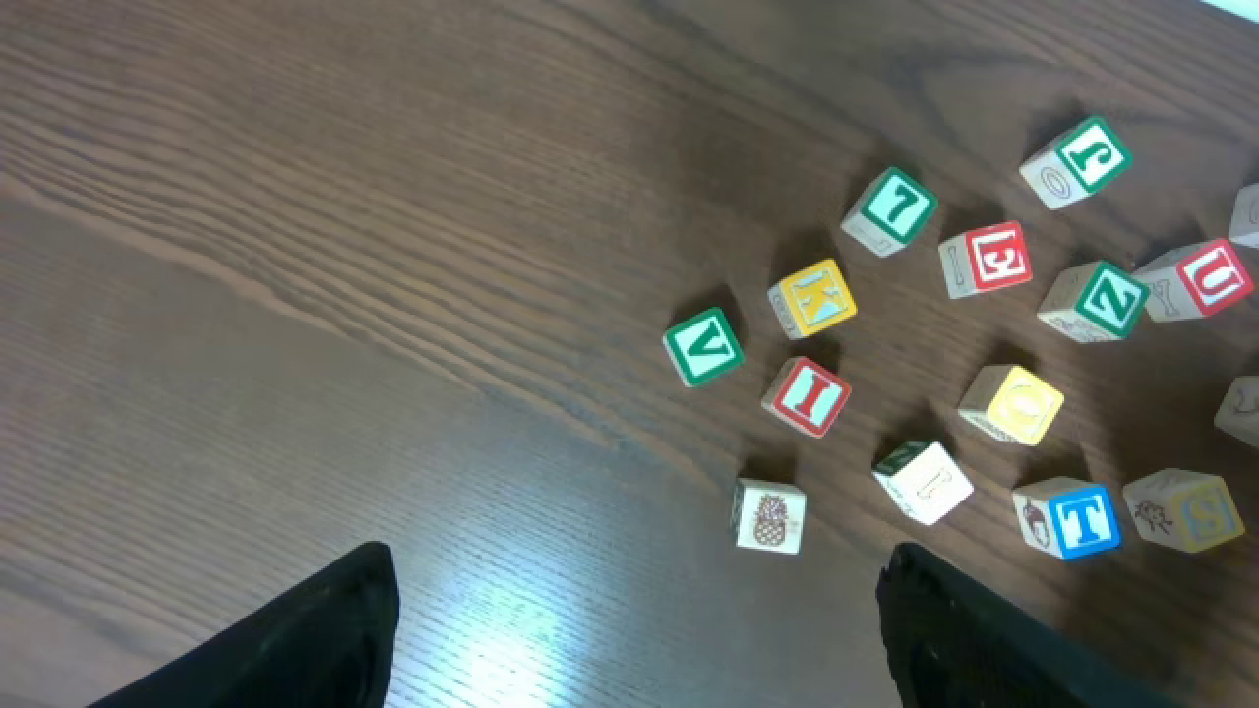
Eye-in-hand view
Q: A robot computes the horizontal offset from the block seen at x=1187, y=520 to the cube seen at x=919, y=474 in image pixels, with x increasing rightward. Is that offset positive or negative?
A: negative
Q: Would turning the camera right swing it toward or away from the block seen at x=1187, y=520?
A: toward
